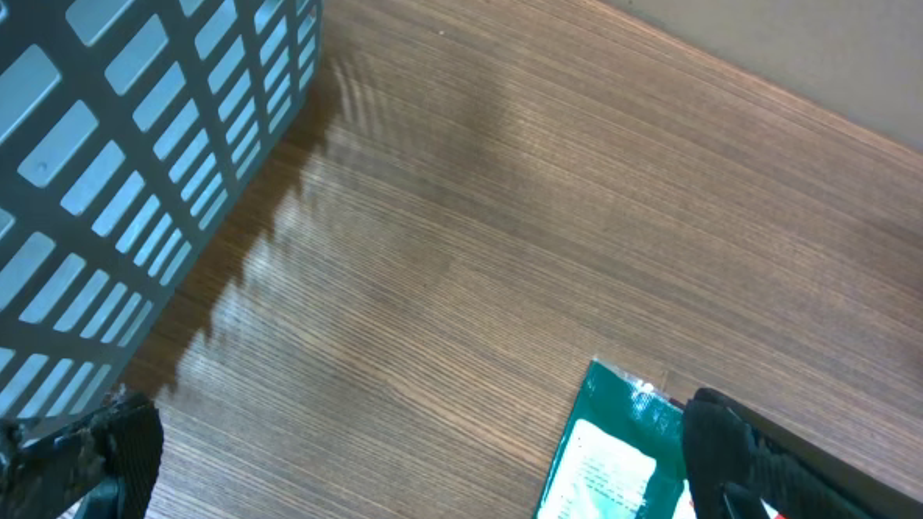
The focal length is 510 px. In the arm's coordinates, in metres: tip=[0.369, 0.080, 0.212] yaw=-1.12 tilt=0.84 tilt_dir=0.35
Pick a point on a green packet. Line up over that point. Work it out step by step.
Green packet: at (616, 473)
Spot straight below the gripper: (381, 433)
Offset right in the picture ≈ 0.141 m
Offset up in the picture ≈ -0.021 m
Picture right, in the arm's axes = (cos(yaw), sin(yaw)) = (cos(-1.12), sin(-1.12)) = (0.436, -0.900)
Picture up, in the arm's axes = (-sin(yaw), cos(yaw)) = (0.900, 0.436)
Move = offset right × picture right + offset up × picture up = 0.141 × (0.436, -0.900) + (-0.021) × (0.900, 0.436) = (0.043, -0.136) m
New position = tip + move = (0.369, 0.080) + (0.043, -0.136) = (0.412, -0.056) m
Length of the move = √(0.043² + (-0.136)²) = 0.143 m
Lined up before moving (within 0.02 m)? 0.143 ≥ 0.02, so no
